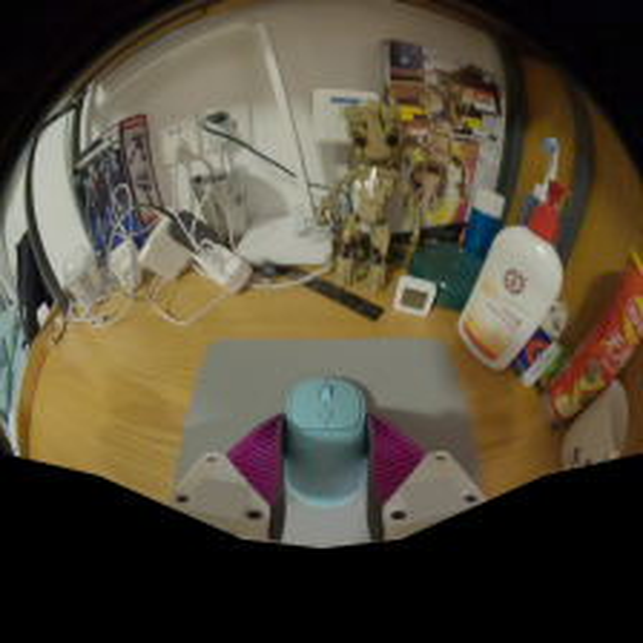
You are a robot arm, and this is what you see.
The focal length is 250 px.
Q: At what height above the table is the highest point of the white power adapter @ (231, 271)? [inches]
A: 1.7 inches.
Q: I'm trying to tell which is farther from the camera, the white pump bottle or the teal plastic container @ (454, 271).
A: The teal plastic container.
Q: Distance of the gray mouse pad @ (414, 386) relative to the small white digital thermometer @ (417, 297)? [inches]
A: 4.0 inches.
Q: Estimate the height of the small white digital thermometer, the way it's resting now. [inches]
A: 1.7 inches.
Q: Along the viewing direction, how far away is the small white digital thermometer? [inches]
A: 10.6 inches.
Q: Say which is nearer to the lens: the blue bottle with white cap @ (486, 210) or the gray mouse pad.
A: The gray mouse pad.
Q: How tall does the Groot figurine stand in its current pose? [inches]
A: 8.5 inches.
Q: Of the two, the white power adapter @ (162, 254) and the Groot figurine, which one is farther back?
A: The white power adapter.
